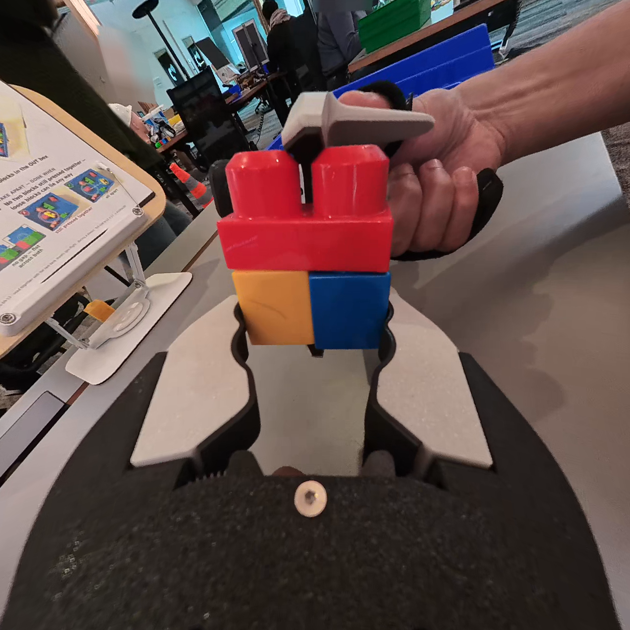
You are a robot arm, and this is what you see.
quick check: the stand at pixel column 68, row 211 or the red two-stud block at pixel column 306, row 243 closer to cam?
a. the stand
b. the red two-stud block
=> b
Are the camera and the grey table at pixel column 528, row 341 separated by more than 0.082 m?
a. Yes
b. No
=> a
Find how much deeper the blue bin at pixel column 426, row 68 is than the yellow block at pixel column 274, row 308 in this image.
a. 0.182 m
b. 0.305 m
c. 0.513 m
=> b
